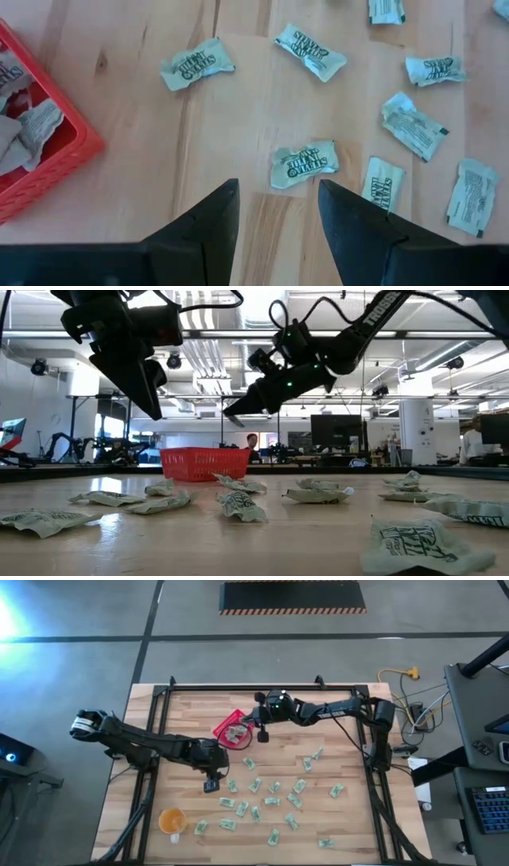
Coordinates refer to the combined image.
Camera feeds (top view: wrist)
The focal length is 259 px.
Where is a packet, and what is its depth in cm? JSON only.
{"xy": [304, 163], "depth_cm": 19.6}
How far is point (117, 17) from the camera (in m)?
0.21
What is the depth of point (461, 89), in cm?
22.1
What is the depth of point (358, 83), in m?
0.21
